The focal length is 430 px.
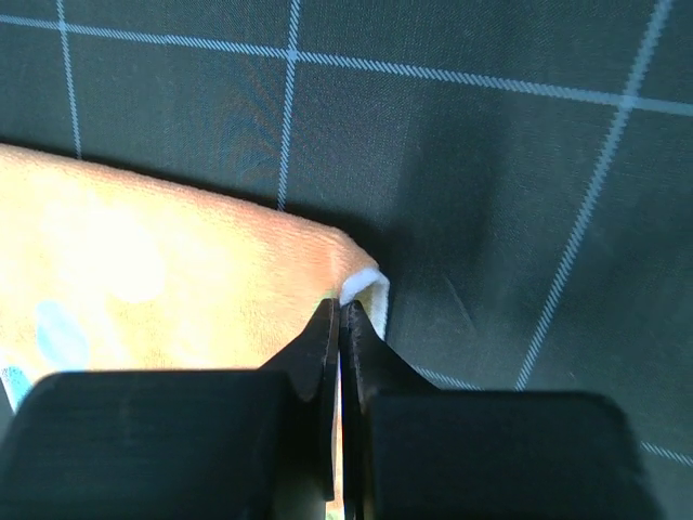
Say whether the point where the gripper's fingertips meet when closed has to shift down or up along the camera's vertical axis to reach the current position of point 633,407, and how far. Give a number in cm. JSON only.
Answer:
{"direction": "down", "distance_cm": 3.3}

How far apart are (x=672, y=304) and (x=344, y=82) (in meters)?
0.13

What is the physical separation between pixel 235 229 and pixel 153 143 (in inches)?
2.21

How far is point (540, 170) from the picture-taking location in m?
0.13

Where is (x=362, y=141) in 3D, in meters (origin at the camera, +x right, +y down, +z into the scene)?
(0.005, -0.041, 0.148)

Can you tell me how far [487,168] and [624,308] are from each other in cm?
6.3

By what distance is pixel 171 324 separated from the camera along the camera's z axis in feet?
0.67

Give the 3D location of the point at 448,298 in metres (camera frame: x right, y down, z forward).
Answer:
(0.037, 0.014, 0.156)

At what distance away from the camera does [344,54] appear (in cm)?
14.0

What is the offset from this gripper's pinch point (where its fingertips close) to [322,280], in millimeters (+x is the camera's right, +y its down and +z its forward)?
(-7, -10, 13)

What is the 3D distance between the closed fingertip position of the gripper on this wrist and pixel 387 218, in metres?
0.04

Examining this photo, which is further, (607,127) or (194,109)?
(194,109)

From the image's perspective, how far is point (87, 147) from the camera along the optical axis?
19.6 centimetres

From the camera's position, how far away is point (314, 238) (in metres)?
0.16

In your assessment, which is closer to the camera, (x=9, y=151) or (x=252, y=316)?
(x=252, y=316)

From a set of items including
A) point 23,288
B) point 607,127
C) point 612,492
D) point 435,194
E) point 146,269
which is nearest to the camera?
point 612,492

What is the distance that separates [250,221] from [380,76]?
7.1cm

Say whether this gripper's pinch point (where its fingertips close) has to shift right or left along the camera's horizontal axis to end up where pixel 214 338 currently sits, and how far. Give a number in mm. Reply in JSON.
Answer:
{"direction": "left", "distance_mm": 59}

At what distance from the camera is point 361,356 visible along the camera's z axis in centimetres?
9.2

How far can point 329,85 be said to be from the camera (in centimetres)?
14.5

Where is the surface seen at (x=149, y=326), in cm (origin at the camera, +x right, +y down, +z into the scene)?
(-9.9, 3.3, 21.1)

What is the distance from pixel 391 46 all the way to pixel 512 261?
81mm

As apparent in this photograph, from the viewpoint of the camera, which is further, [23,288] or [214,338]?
[23,288]

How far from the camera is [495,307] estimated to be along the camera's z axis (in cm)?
15.1

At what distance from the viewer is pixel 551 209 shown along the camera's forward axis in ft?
0.44

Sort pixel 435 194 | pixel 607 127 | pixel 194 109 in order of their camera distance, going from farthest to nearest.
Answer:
pixel 194 109, pixel 435 194, pixel 607 127

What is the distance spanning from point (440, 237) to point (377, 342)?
61mm
